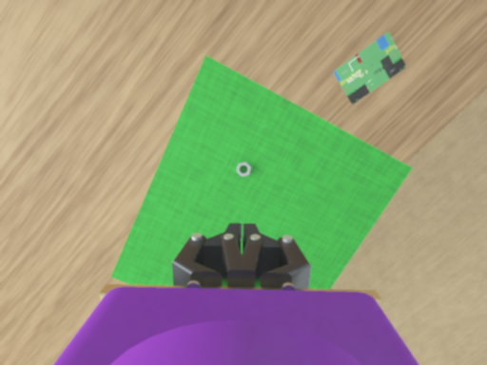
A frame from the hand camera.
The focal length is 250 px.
Quick one: in the hand's frame, is the card at 370,68 up or down from the tool line, and how far?
A correction of 0.122 metres up.

Quick one: in the hand's frame, is point 156,97 up or down from the tool line, and how far?
A correction of 0.084 metres up.

Quick one: in the hand's frame, is point 48,1 up or down from the tool line, and how far?
A correction of 0.199 metres up.

